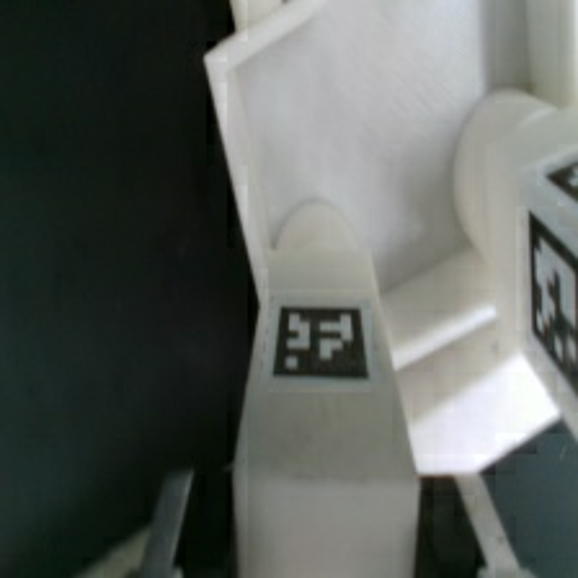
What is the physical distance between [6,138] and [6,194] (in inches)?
0.46

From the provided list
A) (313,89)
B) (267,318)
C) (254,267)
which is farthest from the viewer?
(313,89)

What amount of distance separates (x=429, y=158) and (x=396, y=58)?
2.4 centimetres

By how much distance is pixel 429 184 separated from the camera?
0.148 metres

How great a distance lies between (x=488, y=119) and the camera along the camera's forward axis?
0.134 meters

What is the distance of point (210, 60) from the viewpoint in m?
0.112

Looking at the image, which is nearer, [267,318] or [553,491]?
[267,318]

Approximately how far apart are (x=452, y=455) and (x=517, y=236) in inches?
1.98

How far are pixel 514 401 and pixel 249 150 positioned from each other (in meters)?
0.102

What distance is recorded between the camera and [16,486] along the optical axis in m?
0.173

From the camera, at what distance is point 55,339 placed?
15.9cm

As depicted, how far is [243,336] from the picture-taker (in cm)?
16.0

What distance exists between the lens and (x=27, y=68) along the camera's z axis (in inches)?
5.39

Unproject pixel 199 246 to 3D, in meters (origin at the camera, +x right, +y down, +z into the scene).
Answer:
(-0.035, -0.008, 0.152)

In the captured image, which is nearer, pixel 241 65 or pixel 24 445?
pixel 241 65

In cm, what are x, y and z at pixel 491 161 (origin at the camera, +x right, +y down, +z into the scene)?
(6.0, -2.1, 12.5)

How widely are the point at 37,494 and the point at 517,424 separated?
0.624 ft

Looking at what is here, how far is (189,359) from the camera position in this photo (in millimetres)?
162

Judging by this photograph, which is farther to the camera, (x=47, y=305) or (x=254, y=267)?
(x=47, y=305)

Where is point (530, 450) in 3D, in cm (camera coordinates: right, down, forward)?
(10.2, 4.0, 17.6)

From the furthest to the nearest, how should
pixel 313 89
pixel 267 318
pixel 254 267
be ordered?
pixel 313 89 > pixel 254 267 > pixel 267 318

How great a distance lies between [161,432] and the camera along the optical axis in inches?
6.64

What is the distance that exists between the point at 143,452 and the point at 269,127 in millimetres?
93
